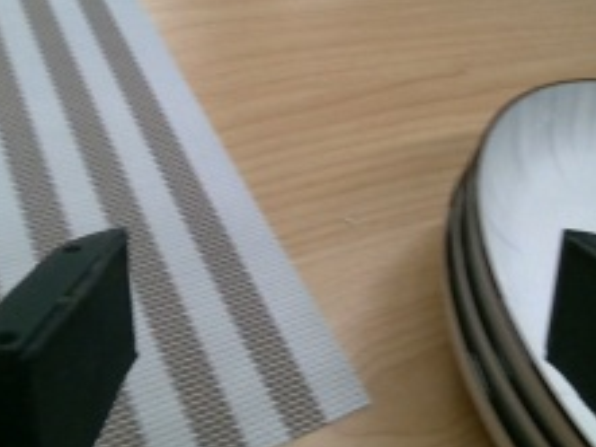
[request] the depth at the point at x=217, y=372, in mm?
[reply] About 157 mm from the camera.
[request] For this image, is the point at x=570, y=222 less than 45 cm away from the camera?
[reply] Yes
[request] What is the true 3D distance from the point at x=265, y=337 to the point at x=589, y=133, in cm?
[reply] roughly 14 cm
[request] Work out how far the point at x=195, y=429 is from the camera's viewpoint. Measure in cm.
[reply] It's about 15 cm away.
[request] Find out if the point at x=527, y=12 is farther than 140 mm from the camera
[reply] Yes
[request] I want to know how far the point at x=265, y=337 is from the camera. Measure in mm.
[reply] Close to 168 mm.
